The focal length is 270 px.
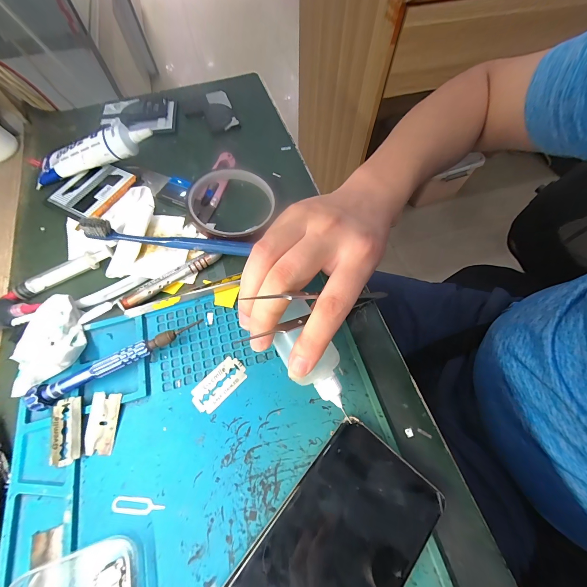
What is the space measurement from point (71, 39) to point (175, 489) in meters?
1.083

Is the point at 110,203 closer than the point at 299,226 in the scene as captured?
No

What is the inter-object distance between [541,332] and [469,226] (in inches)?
43.46

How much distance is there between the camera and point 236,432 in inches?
7.38

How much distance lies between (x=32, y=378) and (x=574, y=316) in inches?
19.87

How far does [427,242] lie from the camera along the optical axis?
1247mm

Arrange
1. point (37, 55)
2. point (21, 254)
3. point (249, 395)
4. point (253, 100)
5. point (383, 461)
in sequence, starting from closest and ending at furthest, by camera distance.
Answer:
point (383, 461) < point (249, 395) < point (21, 254) < point (253, 100) < point (37, 55)

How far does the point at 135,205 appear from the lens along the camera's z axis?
0.272 metres

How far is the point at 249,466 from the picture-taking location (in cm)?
17.9

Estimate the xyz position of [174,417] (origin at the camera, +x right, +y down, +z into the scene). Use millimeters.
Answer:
(-86, 90, 192)

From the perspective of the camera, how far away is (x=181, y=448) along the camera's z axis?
0.184m

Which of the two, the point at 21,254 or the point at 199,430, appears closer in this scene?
the point at 199,430

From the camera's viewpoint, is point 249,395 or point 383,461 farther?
point 249,395

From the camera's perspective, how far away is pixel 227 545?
0.161m

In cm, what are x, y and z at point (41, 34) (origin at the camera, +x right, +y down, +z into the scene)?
(-64.6, -66.6, 68.2)

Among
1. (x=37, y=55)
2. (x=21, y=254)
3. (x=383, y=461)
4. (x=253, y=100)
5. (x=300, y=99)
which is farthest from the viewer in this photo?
(x=300, y=99)

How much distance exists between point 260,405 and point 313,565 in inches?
3.62

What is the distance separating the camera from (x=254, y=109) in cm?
33.6

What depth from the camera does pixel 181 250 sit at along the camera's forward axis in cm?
24.1

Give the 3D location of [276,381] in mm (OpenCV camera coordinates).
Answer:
(-13, 67, 201)

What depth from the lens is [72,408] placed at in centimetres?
18.7

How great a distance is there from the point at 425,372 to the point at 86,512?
1.422 feet

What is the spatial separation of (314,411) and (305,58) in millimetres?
1274
